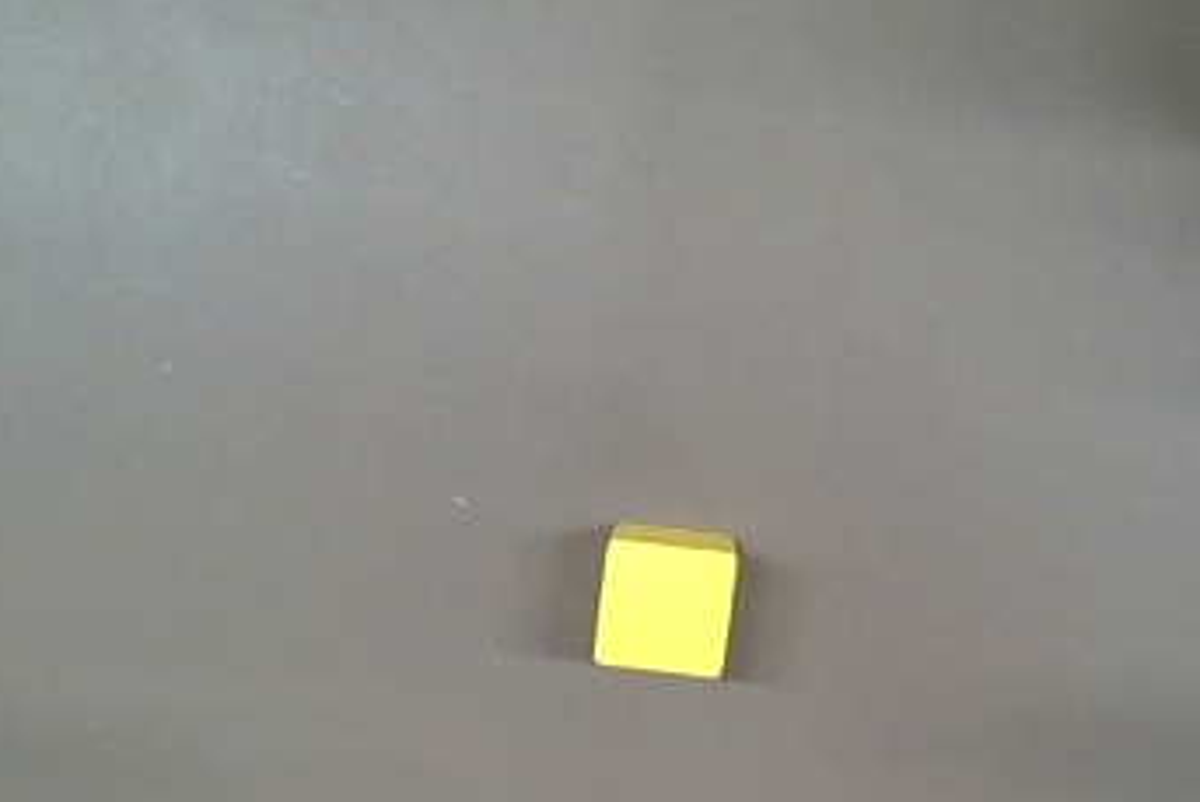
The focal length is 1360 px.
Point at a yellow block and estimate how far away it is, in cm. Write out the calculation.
Location: (666, 579)
Edge pixels: (658, 669), (676, 530)
Span in pixels = √((676 - 658)² + (669 - 530)²) = 140 px
Real span ≈ 5.3 cm
Depth = focal length · real span / span in pixels = 1360 · 5.3 / 140 = 51.5 cm
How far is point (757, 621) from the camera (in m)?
0.567
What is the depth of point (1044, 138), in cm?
53.4
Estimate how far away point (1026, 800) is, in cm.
57.5
